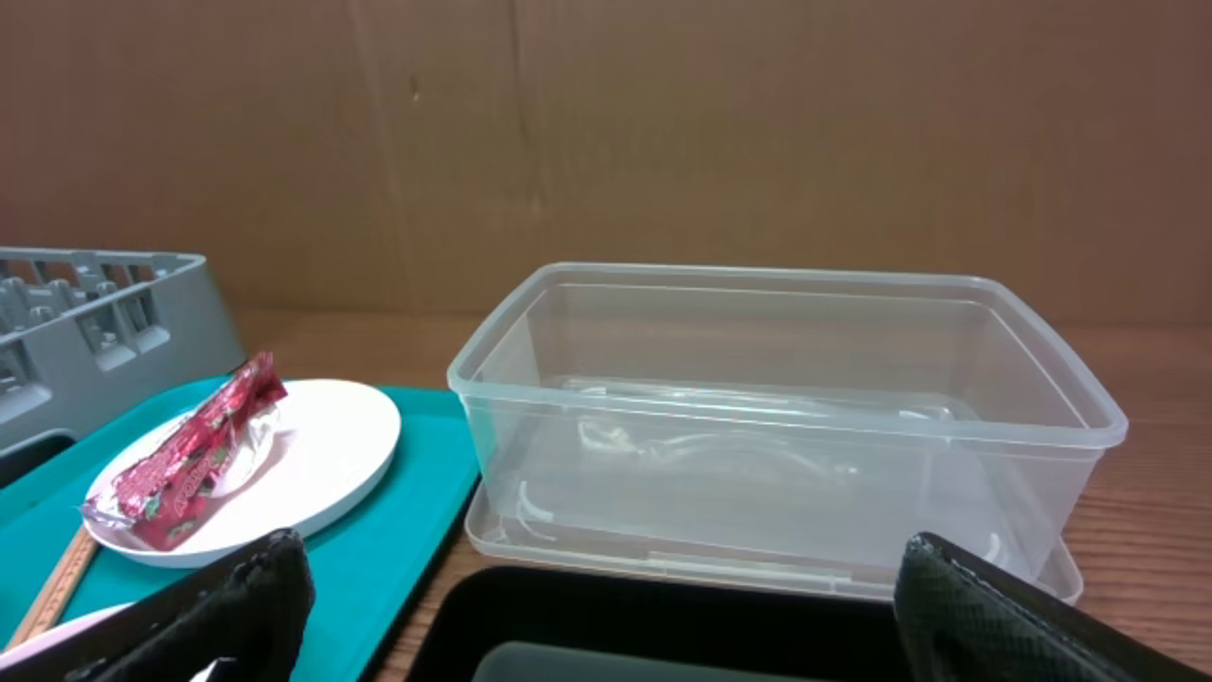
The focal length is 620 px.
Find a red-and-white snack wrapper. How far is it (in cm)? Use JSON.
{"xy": [158, 499], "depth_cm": 34.1}
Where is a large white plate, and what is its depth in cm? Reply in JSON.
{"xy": [338, 425], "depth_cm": 45.9}
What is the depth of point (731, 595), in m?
0.263
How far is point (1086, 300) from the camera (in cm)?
56.4
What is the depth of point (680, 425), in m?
0.291
